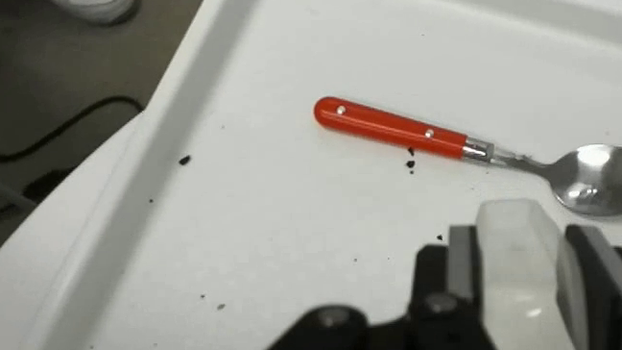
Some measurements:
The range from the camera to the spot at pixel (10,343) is 38.7 centimetres.
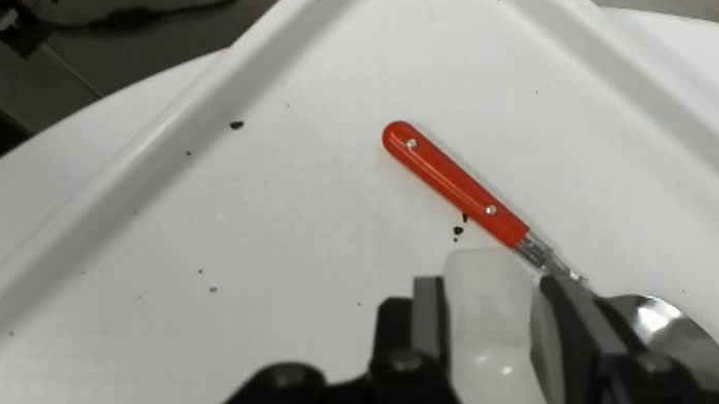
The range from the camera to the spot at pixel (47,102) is 121.4 centimetres.
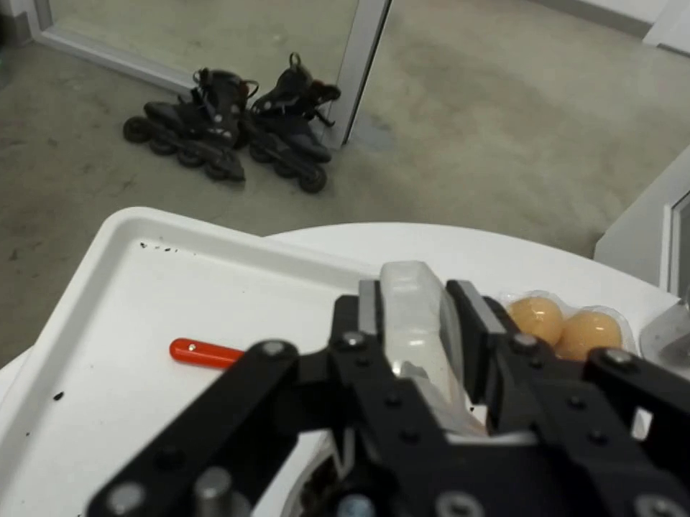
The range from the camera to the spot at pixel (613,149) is 212.2 centimetres.
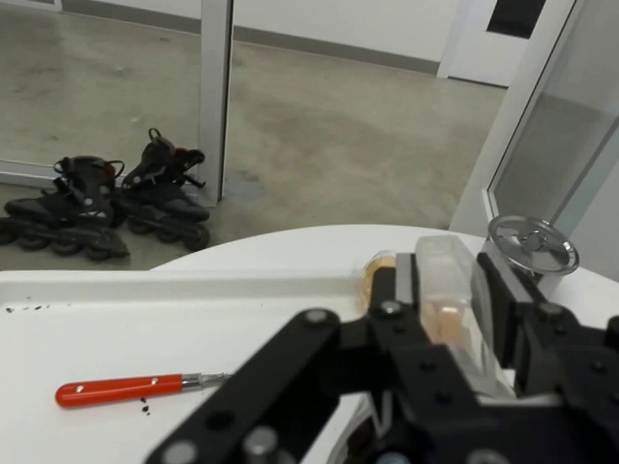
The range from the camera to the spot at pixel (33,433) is 35.2 centimetres.
